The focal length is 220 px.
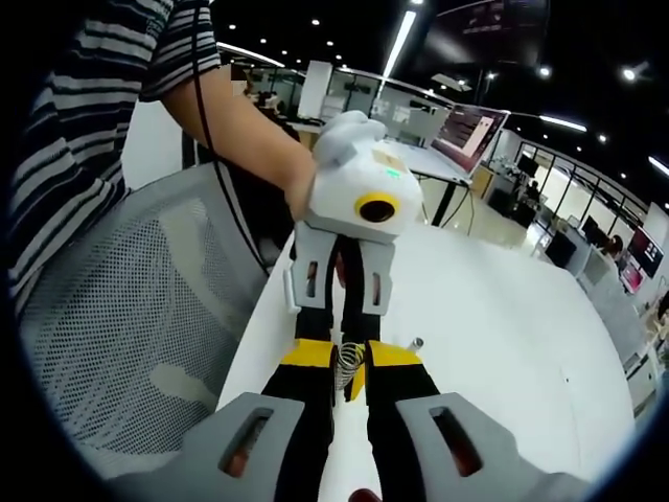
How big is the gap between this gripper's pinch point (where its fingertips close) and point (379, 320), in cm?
4.4

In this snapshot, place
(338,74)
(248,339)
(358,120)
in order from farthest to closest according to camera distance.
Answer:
(338,74)
(248,339)
(358,120)

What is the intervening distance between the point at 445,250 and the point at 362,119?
0.45 metres

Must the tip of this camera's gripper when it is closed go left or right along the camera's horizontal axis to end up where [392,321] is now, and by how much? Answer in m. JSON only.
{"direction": "right", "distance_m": 0.067}

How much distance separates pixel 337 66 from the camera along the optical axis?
440.4 cm

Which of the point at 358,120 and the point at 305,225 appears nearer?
the point at 358,120

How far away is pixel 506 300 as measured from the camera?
0.39 meters

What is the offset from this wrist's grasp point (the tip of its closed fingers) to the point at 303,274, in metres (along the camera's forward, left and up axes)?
(0.026, 0.031, 0.044)

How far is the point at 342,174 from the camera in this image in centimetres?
12.7

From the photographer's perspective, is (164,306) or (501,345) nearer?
(164,306)

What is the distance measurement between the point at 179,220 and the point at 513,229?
520.1 cm

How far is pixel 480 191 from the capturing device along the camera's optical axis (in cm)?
440.9

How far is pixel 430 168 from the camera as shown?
0.56m

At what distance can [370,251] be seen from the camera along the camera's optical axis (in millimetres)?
178

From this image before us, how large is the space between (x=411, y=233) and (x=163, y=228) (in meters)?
0.50

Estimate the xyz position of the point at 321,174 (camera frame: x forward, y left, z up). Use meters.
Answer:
(0.144, 0.015, 0.051)

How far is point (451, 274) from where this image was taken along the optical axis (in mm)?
427

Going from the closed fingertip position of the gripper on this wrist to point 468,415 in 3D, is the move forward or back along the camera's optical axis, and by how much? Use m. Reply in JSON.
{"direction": "back", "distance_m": 0.083}

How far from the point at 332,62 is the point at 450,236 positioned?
621.8cm

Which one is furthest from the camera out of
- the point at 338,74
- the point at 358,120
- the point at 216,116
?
the point at 338,74

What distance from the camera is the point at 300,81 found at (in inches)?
180.15

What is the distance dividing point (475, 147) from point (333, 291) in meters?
0.58

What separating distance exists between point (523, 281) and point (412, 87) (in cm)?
593.4

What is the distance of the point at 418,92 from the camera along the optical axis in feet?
14.64

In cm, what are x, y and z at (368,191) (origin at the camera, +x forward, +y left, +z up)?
(12.8, -1.5, 3.4)

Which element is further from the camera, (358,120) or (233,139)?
(233,139)

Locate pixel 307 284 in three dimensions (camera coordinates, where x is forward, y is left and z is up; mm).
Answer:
(152, 25, -25)
